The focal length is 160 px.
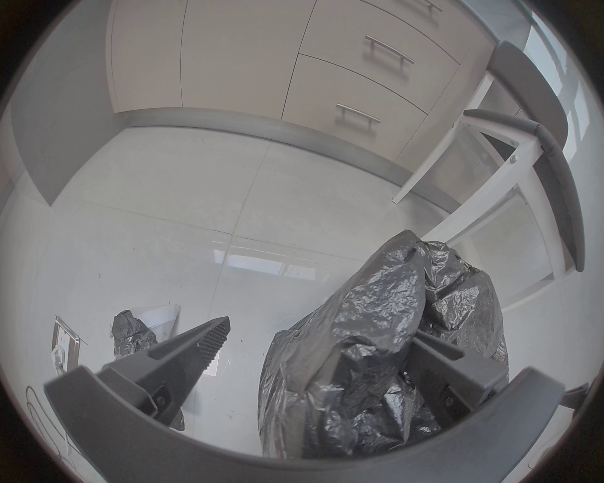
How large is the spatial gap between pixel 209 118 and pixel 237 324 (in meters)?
0.71

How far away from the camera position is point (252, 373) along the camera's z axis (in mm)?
216

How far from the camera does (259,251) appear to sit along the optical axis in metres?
0.34

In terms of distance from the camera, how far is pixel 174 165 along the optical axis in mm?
392

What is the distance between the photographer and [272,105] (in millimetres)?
427

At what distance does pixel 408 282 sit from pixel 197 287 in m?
0.32

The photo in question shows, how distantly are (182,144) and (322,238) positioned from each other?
590 millimetres

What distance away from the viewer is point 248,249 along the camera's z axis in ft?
1.09

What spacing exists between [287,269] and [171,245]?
0.823ft

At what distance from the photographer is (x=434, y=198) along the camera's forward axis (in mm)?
720

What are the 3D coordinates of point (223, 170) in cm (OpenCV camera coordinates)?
(-23.2, -20.9, 43.0)

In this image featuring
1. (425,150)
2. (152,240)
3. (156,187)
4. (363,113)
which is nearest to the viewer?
(152,240)

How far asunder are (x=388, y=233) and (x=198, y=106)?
0.79 meters

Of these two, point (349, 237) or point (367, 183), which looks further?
point (367, 183)

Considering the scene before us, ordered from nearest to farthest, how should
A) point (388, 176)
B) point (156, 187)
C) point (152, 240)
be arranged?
1. point (152, 240)
2. point (156, 187)
3. point (388, 176)

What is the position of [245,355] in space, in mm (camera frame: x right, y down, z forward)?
(-94, 191, 229)

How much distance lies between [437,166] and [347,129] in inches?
16.53

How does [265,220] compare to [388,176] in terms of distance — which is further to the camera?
[388,176]

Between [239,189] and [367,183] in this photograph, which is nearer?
[239,189]

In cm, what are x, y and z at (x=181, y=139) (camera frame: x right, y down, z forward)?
(-45.0, -38.2, 46.2)

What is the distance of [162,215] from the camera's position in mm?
306

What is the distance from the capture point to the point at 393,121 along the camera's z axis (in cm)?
42.6

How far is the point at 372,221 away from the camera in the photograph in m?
0.49
